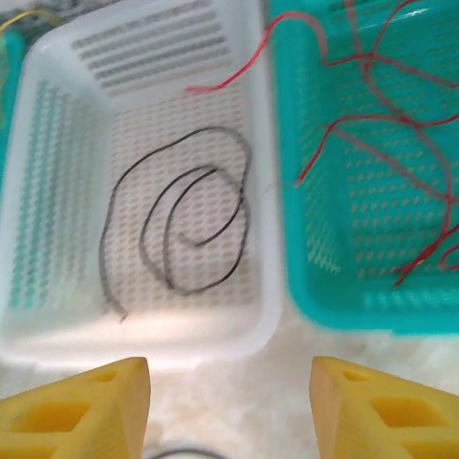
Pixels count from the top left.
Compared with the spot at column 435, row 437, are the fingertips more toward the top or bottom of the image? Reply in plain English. The fingertips are closer to the top edge than the spot at column 435, row 437.
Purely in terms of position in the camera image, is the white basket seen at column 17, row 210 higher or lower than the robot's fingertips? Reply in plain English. In the camera image, the white basket seen at column 17, row 210 appears higher than the robot's fingertips.
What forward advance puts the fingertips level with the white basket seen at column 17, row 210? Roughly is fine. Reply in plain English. Along where the gripper points, the separation between its tips and the white basket seen at column 17, row 210 is 11 inches.
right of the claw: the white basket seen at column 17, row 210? No
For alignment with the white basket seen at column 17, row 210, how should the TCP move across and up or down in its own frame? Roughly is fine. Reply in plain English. In the gripper frame, pointing the fingers straight at the white basket seen at column 17, row 210 calls for a shift of 8 inches to the left and 3 inches down.
